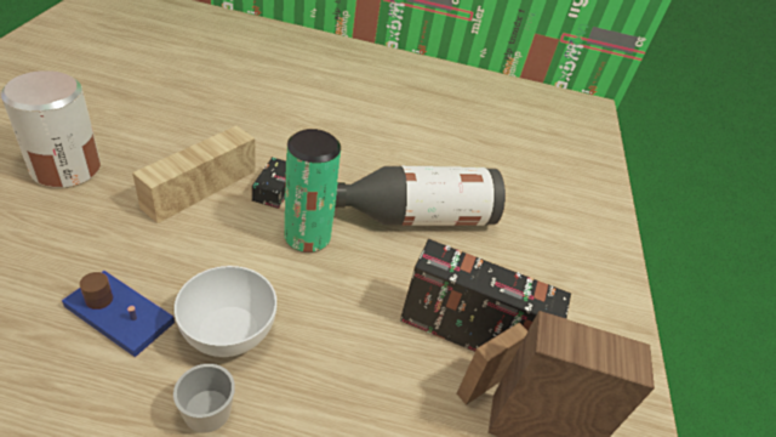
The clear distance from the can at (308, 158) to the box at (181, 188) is 4 in.
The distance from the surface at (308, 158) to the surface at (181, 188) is 7 in.
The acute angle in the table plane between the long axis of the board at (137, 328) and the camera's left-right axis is 31°.
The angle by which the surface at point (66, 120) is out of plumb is 0°.
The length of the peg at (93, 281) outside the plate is 1 in.
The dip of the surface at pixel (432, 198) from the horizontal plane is 53°.
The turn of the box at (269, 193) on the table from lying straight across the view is 76°.
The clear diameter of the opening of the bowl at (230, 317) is 3 in.
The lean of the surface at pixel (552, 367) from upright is 0°.
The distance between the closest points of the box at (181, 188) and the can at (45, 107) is 3 in.
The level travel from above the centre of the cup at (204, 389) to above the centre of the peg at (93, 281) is 6 in.
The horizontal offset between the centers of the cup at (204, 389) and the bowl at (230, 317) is 3 in.
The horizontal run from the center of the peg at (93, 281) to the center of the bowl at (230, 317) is 5 in.
